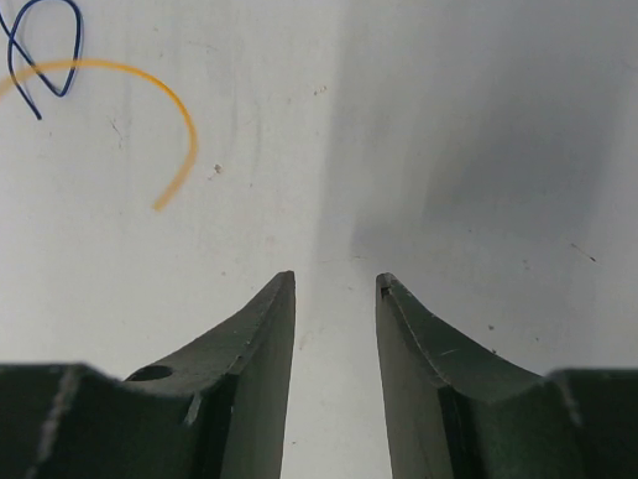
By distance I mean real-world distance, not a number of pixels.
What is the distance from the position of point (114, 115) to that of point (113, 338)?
0.411 feet

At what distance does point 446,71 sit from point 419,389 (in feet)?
0.37

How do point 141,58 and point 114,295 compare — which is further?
point 114,295

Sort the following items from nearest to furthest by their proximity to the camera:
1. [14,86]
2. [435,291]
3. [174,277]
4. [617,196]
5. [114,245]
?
[617,196]
[435,291]
[174,277]
[114,245]
[14,86]

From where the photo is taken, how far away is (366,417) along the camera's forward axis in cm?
19.4

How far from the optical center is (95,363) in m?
0.30

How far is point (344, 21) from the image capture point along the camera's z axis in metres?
0.16

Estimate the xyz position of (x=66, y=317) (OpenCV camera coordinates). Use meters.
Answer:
(-0.156, 0.048, 0.304)

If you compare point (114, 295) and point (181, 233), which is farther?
point (114, 295)

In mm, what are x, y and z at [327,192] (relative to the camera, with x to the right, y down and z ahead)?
(3, -18, 182)

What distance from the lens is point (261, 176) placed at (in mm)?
197

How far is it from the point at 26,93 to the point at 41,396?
299 millimetres

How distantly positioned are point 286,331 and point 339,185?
7.1 centimetres

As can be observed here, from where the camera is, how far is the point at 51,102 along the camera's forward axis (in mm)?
266

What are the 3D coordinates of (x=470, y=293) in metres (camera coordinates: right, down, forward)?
(0.051, 0.018, 0.160)

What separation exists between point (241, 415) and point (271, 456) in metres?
0.03

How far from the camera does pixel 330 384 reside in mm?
201

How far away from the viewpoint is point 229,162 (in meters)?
0.20

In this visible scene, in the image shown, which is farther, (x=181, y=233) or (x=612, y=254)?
(x=181, y=233)

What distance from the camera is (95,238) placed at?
26.9 cm

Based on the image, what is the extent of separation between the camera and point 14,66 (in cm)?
27.8

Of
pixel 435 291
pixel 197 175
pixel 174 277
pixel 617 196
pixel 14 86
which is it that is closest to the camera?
pixel 617 196

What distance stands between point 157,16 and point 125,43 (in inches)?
0.99
